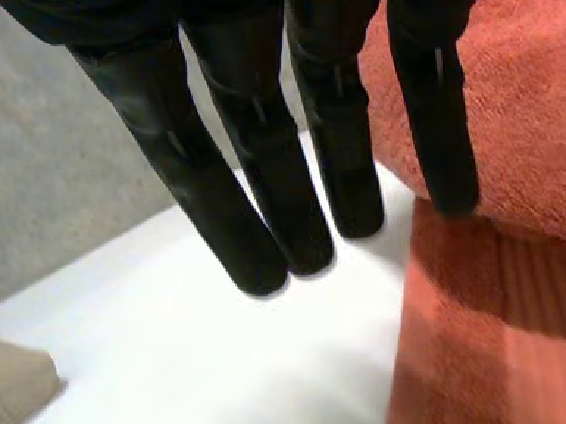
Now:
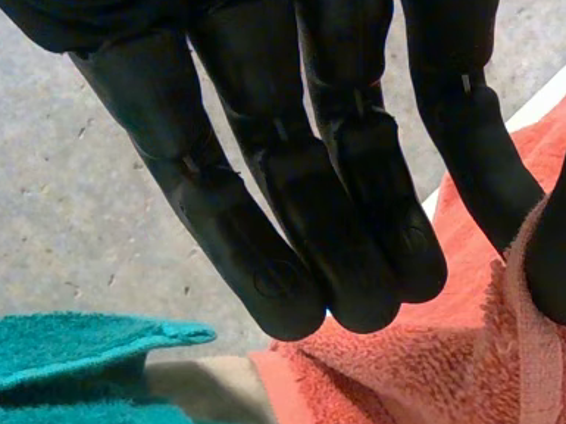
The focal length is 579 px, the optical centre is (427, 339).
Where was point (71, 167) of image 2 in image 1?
out of view
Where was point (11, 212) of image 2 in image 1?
out of view
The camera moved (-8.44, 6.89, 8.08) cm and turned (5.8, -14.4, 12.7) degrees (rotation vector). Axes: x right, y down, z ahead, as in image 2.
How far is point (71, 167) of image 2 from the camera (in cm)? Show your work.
Match in image 1: out of view, so can't triangulate
Estimated depth ≈ 51.4 cm
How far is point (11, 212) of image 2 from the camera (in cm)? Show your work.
Match in image 1: out of view, so can't triangulate
Estimated depth ≈ 49.9 cm
